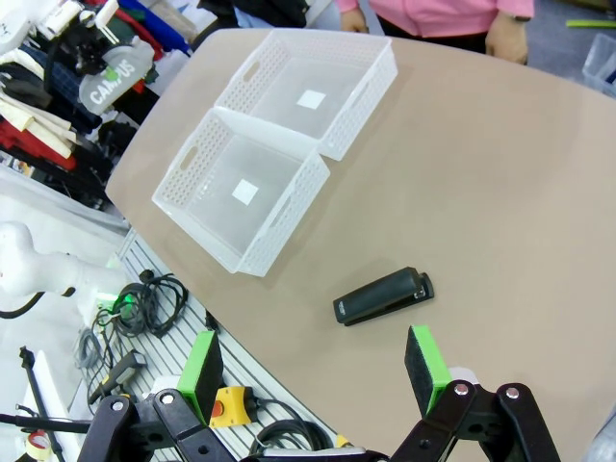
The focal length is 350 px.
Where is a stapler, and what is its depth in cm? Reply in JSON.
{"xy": [382, 296], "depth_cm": 38.3}
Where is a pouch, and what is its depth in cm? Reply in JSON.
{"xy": [115, 80], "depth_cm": 62.6}
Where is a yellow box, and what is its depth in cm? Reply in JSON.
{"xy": [227, 407], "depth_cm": 57.4}
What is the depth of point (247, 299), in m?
0.531
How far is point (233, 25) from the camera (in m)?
2.044
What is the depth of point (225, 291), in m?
0.558
